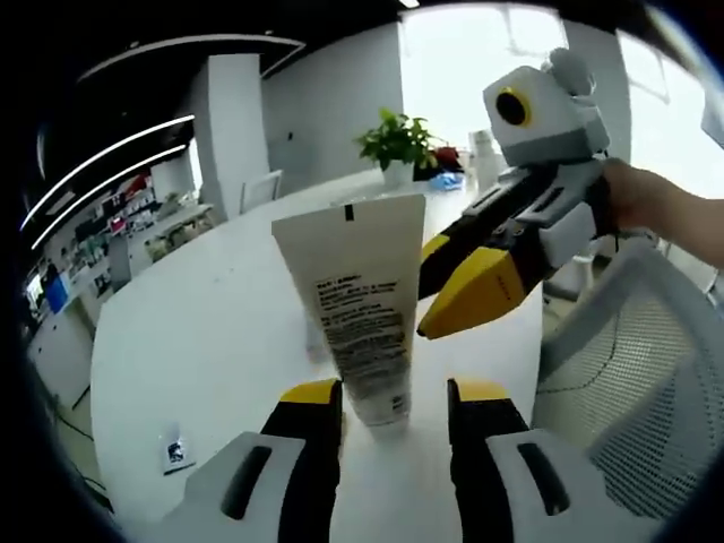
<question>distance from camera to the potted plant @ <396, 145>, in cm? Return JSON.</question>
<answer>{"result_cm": 89.8}</answer>
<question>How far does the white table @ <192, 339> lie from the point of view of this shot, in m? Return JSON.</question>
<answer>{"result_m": 0.281}</answer>
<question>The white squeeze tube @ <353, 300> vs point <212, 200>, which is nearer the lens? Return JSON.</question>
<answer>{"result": "white squeeze tube @ <353, 300>"}</answer>
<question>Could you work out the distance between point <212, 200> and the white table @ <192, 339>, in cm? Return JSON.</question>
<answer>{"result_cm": 274.6}</answer>
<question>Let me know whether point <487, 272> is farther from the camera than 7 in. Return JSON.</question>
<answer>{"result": false}</answer>
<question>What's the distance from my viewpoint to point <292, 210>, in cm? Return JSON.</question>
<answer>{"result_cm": 85.3}</answer>
